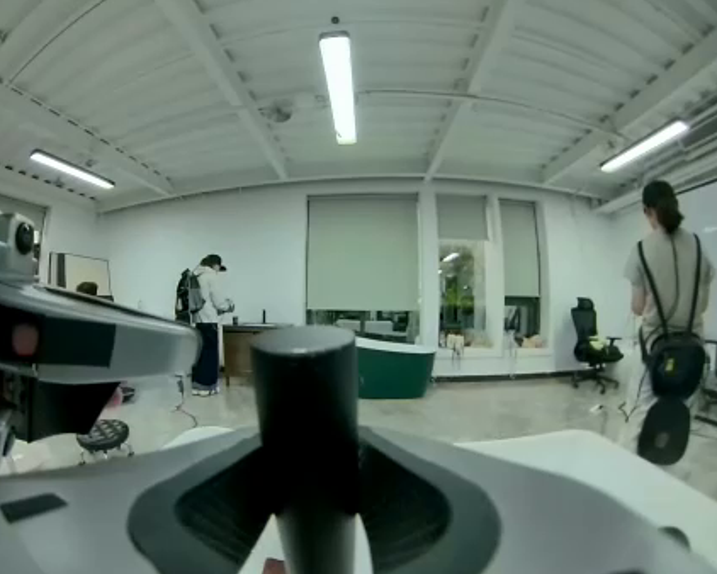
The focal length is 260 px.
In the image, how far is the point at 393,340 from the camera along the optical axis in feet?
11.152

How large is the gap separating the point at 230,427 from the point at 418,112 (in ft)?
10.967

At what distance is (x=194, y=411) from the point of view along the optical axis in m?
1.898

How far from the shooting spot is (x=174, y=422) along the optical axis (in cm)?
165.0

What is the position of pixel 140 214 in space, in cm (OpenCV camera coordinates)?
(-352.0, -124.4, 324.2)

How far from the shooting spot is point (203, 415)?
6.113ft

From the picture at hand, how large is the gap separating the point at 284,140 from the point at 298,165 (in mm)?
530

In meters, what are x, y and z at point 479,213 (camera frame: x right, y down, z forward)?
(1.703, -1.026, 3.437)

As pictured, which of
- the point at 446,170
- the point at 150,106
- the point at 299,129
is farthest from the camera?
the point at 446,170

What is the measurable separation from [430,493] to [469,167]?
378.9 cm

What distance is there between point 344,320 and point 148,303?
9.984 feet

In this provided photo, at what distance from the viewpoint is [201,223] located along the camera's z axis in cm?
326.8

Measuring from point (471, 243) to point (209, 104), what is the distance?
11.327ft

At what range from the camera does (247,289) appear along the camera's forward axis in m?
3.248

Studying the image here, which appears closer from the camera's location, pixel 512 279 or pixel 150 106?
pixel 150 106

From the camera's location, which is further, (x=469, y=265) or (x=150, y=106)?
(x=469, y=265)

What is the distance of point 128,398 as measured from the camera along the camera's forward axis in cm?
187.1

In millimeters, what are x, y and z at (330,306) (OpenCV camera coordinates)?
(-366, 259, 3362)

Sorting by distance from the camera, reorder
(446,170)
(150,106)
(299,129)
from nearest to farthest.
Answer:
(150,106) < (299,129) < (446,170)

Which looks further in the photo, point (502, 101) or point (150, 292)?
point (150, 292)

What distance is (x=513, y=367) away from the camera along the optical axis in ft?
10.511

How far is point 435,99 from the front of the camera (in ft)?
6.847

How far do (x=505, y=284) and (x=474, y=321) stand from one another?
682 mm
